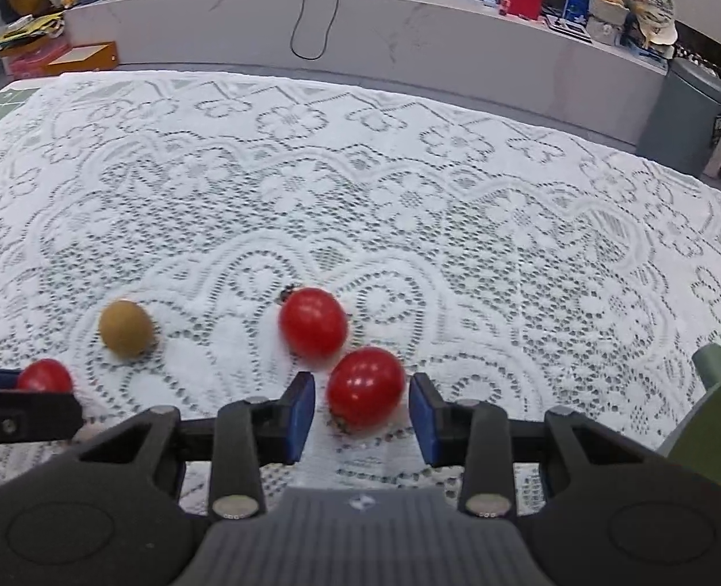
Q: Camera distance of the long pale ledge @ (428, 37)? No need to be exact.
A: 1203 mm
